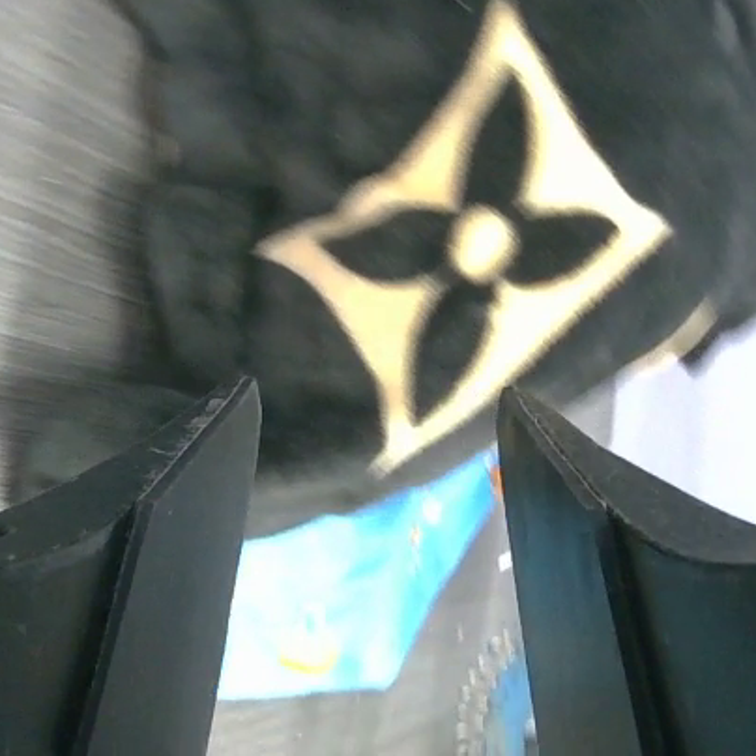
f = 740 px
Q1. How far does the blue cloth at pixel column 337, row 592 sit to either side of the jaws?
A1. Left: 2.5 cm

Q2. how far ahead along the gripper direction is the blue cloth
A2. 5.8 cm

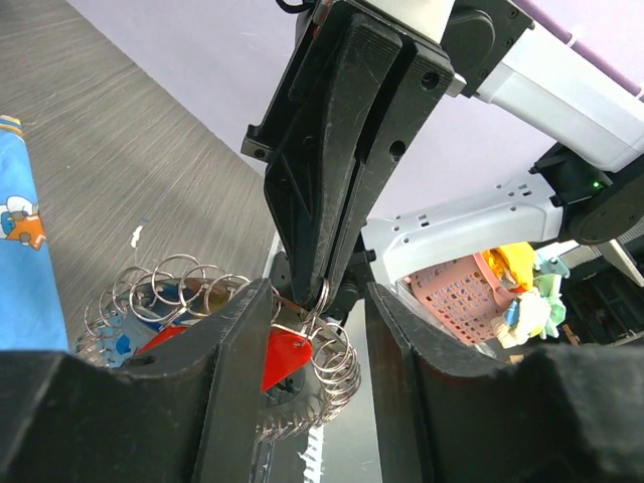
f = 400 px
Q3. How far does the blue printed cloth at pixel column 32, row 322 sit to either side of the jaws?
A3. Left: 20.4 cm

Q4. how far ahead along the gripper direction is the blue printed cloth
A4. 5.0 cm

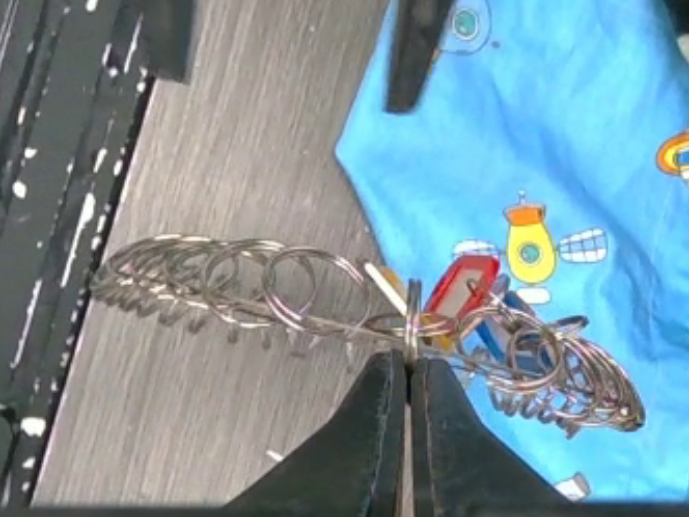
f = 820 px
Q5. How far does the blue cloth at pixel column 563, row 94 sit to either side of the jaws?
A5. Right: 7.0 cm

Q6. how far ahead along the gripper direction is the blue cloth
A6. 23.2 cm

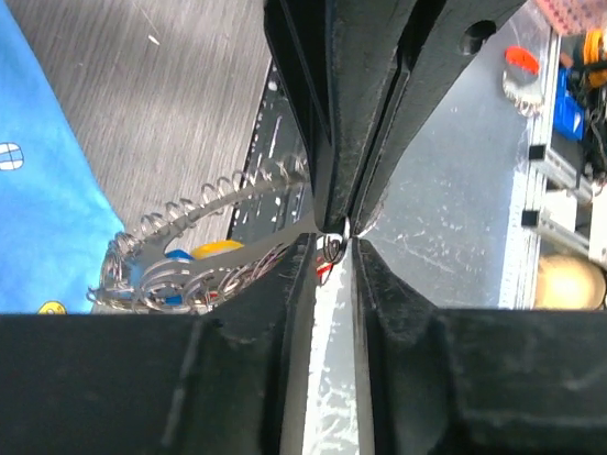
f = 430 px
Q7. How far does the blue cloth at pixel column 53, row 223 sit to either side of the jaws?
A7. Left: 16.9 cm

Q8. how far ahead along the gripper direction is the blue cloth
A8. 6.6 cm

